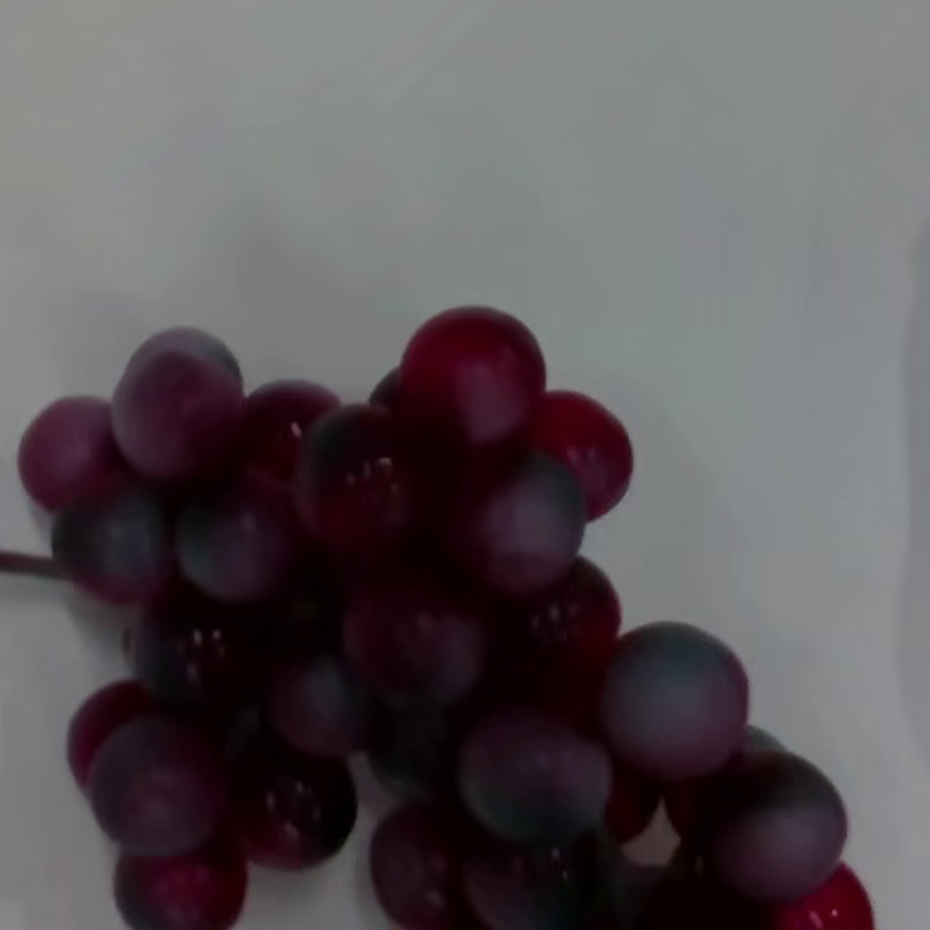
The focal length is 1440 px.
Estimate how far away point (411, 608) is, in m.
0.182
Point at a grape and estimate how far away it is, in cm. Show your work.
Position in the image: (399, 622)
Edges: (342, 628), (482, 663)
Size in pixels = √((482 - 342)² + (663 - 628)²) = 144 px
Physical size ≈ 1.8 cm
Depth = focal length · physical size / size in pixels = 1440 · 1.8 / 144 = 18.0 cm
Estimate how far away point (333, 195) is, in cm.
26.4
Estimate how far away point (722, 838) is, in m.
0.187
